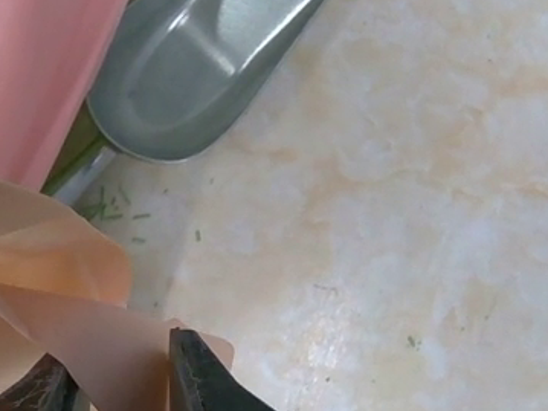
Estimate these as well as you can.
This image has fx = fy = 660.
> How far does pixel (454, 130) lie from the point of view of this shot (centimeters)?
38.9 cm
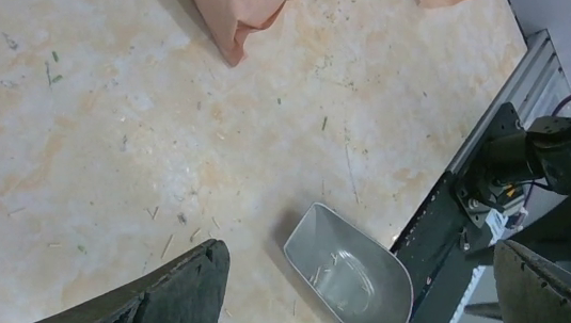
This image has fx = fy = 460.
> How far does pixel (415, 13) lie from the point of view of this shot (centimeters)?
53.1 cm
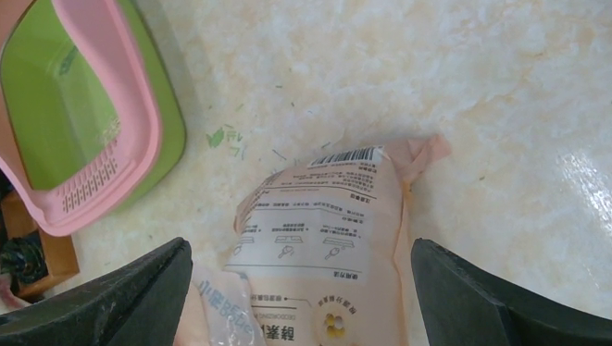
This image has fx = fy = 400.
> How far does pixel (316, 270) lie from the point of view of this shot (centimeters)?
31.6 cm
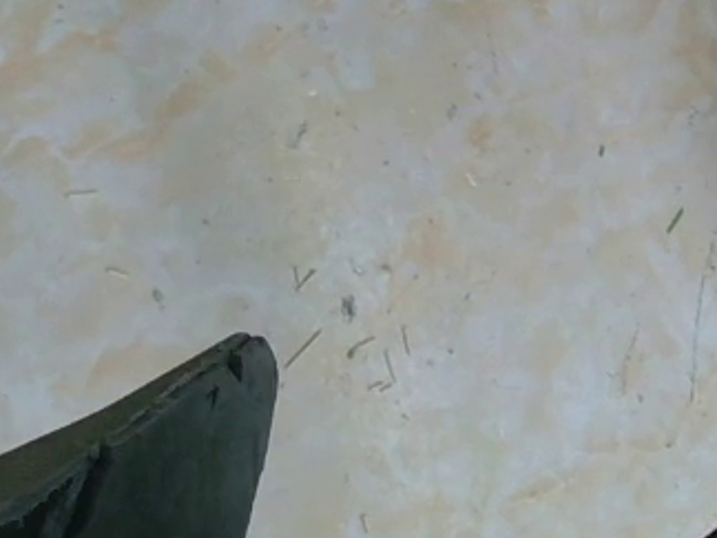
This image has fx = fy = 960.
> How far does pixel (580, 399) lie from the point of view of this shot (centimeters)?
39.4 cm
